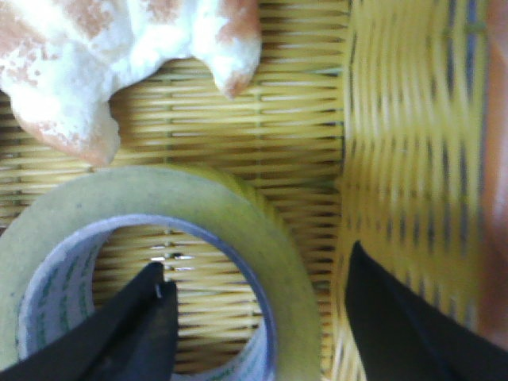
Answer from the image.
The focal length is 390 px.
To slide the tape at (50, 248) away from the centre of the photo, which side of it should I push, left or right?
right
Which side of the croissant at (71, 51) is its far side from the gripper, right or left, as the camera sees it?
left
